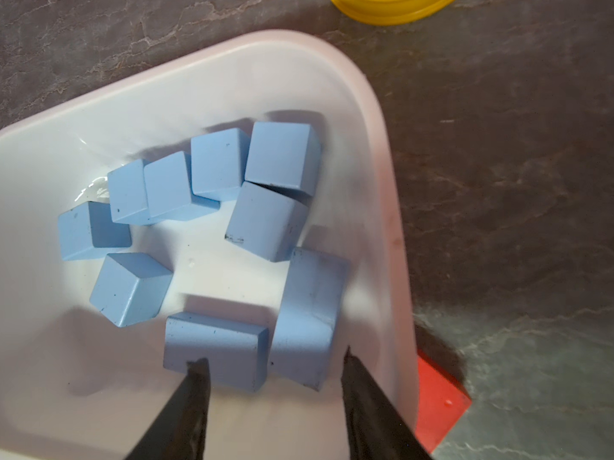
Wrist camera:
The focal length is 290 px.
What's the camera depth reading for the spot at pixel column 157, row 80? Measure in mm. Roughly is fine.
119 millimetres.

the spot at pixel column 54, row 185 further from lens than the spot at pixel column 206, row 169
Reply YES or NO.
YES

If you stretched a string from the spot at pixel column 157, row 80 straight to the spot at pixel column 609, row 155, how long would it be? Measure in mm. Roughly is fine.
Roughly 197 millimetres in a straight line.

checking depth order, the spot at pixel column 305, row 420 or the spot at pixel column 380, row 29 nearer the camera?
The spot at pixel column 305, row 420 is closest.

How far does the camera sit from the spot at pixel column 314, row 315? Measure in mm. Roughly is fine.
Looks like 145 millimetres.

Estimate the true distance between the spot at pixel column 314, row 315 and the spot at pixel column 54, row 185. Measure in mm. Roughly is fine.
Straight line: 201 millimetres.

